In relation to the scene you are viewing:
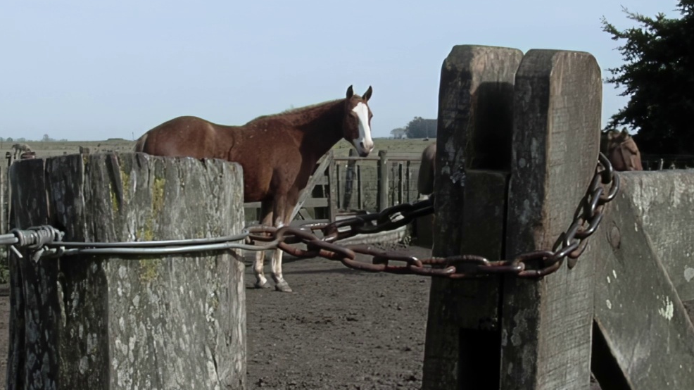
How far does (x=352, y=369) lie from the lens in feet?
20.4

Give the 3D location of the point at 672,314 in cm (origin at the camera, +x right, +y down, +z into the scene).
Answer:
(69, 25, 189)

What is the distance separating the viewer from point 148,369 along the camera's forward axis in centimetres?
142

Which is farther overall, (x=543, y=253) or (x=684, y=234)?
(x=684, y=234)

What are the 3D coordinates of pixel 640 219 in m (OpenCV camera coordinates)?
(0.60, 0.05, 1.82)

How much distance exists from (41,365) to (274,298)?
838 centimetres

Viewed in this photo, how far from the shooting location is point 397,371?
6.06 meters

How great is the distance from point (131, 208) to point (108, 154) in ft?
0.34

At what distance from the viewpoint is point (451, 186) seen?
1.62 metres

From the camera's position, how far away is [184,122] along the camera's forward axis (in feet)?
32.1

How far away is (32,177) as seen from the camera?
1480 millimetres

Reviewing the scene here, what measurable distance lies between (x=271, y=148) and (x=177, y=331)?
29.6 feet

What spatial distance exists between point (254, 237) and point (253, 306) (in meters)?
7.73

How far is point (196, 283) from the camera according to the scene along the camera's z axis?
57.9 inches

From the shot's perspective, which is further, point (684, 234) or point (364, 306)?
point (364, 306)

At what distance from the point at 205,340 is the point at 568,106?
0.75 metres

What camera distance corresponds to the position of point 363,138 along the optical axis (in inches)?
411

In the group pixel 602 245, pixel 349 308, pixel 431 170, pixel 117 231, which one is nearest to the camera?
pixel 117 231

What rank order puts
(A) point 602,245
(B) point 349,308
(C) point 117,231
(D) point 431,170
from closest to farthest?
(C) point 117,231, (A) point 602,245, (B) point 349,308, (D) point 431,170

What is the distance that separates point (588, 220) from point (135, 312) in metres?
0.81

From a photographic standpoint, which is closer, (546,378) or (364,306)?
(546,378)

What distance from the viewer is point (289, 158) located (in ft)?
34.4

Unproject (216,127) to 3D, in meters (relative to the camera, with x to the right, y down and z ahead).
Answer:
(-1.47, -0.76, 10.15)
